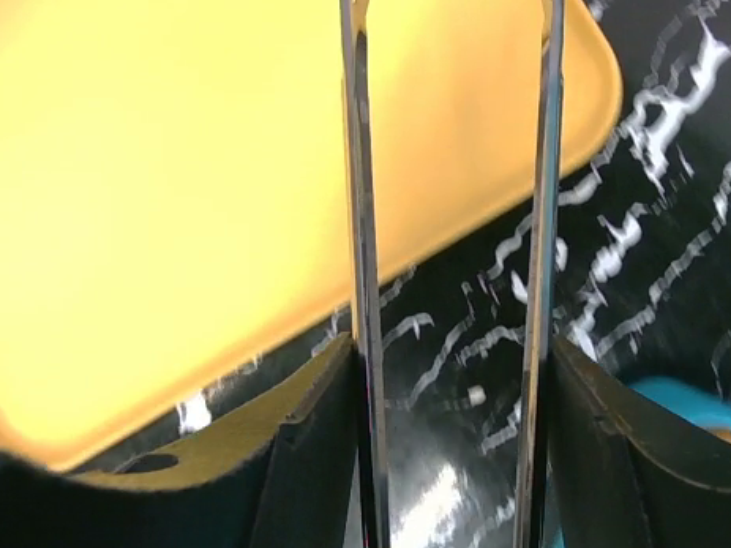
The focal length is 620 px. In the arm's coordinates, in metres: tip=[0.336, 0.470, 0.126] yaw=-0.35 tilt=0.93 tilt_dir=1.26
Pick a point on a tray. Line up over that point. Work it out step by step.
Tray: pixel (147, 179)
Spot straight below the gripper: (469, 330)
Gap right in the image ≈ -0.136 m
Gap up in the image ≈ 0.064 m
Image right, in the arm's axes = (cos(yaw), sin(yaw)) = (cos(-0.35), sin(-0.35)) = (0.939, -0.343)
Image up, in the arm's axes = (-sin(yaw), cos(yaw)) = (0.343, 0.939)
Move = gap right × image right + gap up × image up = -0.136 × (0.939, -0.343) + 0.064 × (0.343, 0.939) = (-0.106, 0.107) m
Goal = tip + move = (0.336, 0.470) + (-0.106, 0.107) = (0.230, 0.577) m
Length of the move = √((-0.106)² + 0.107²) = 0.151 m
Lined up before moving (within 0.02 m)? 0.151 ≥ 0.02, so no
